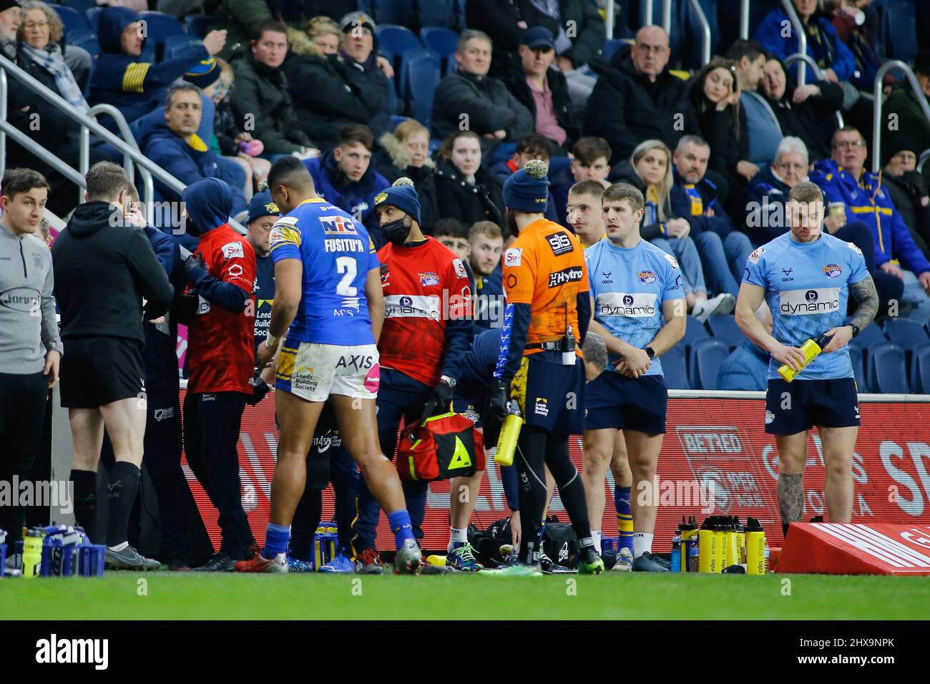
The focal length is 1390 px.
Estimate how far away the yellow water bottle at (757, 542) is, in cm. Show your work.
Edges: (754, 518), (757, 574)
True size ≈ 37.0 cm
Apparent size = √((757 - 754)² + (574 - 518)²) = 56 px
Depth = focal length × true size / apparent size = 1390 × 37.0 / 56 = 918.4 cm
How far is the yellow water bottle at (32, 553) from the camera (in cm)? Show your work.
Edges: (34, 530), (30, 578)
True size ≈ 26.4 cm
Apparent size = √((34 - 30)² + (578 - 530)²) = 48 px
Depth = focal length × true size / apparent size = 1390 × 26.4 / 48 = 764.5 cm
